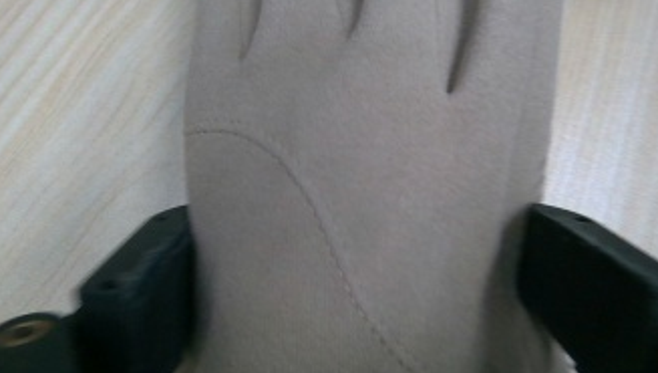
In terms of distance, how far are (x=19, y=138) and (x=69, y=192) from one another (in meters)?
0.022

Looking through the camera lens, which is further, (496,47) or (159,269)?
(496,47)

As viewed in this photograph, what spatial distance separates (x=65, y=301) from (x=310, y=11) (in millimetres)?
90

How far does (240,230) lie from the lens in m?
0.088

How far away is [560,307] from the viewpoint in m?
0.081

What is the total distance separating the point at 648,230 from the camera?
0.116 m

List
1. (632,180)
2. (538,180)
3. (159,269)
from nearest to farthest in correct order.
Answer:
(159,269), (538,180), (632,180)

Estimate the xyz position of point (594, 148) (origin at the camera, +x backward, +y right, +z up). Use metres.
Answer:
(-0.123, 0.075, 0.011)

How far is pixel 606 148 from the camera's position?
0.405ft

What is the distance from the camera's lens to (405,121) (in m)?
0.095

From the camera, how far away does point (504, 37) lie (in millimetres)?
102

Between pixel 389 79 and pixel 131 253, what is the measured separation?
6.3 centimetres

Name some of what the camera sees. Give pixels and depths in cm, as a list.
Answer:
- glove (353, 212): 8.9 cm

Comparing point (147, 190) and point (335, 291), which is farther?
point (147, 190)

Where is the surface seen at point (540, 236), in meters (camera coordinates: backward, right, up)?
(-0.087, 0.042, -0.010)

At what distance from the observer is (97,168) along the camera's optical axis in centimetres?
11.4

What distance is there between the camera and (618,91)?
130mm

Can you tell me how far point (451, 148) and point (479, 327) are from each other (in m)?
0.038
